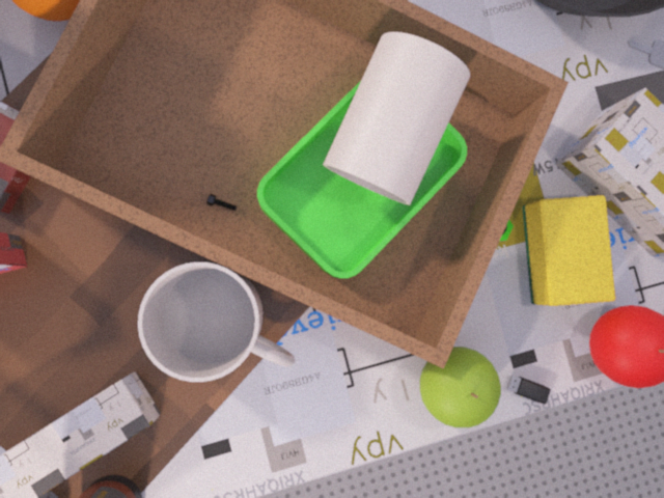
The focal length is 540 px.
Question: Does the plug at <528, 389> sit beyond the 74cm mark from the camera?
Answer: no

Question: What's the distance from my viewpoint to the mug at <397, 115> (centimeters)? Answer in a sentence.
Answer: The mug at <397, 115> sits 39.6cm from the camera.

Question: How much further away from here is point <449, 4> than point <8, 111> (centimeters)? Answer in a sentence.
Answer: Behind point <8, 111>, at a greater camera distance, sits point <449, 4>, by 7.0cm.

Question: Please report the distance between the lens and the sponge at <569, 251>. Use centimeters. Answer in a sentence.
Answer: The sponge at <569, 251> has a depth from the camera of 48.1cm.

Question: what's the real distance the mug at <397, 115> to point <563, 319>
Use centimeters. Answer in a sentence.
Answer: The estimated distance from point <563, 319> to the mug at <397, 115> is 26.9cm.

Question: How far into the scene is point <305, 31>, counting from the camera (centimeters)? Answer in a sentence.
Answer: From the viewpoint of this photo, point <305, 31> is 50.9cm away.

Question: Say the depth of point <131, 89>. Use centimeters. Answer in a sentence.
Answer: The distance from the camera to point <131, 89> comes out to 49.1cm.

